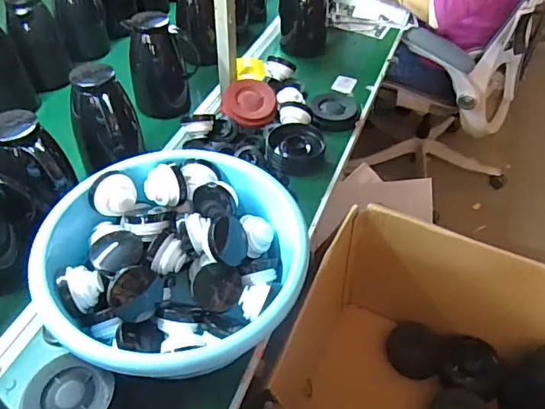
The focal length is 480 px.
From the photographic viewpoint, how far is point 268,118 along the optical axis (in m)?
1.017

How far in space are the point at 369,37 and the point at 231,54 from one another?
0.434 metres

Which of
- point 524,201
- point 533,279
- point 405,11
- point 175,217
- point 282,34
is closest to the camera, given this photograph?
point 175,217

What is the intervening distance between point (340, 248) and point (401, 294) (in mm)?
228

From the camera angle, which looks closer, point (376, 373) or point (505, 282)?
point (505, 282)

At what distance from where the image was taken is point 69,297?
653mm

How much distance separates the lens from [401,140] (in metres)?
1.861

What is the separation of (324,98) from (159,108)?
0.366 m

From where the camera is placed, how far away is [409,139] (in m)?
1.859

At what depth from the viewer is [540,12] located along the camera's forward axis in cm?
196.6

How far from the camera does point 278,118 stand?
1026 millimetres

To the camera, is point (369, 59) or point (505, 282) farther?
point (369, 59)

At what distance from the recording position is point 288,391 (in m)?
1.012

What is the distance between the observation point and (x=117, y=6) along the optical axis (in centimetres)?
110.7

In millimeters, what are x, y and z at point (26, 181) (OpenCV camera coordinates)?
(-378, -35, 741)

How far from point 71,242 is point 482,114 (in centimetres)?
122.8

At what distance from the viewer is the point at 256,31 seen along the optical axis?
1232 millimetres

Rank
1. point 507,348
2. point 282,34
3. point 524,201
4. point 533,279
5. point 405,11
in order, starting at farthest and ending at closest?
point 524,201
point 405,11
point 282,34
point 507,348
point 533,279

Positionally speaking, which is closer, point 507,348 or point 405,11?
point 507,348

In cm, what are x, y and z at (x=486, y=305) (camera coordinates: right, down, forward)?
(45.0, 21.3, 101.6)

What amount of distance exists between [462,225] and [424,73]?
629 mm

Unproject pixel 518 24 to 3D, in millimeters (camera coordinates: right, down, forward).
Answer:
(598, -437, 1173)

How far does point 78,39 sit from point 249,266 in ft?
2.231
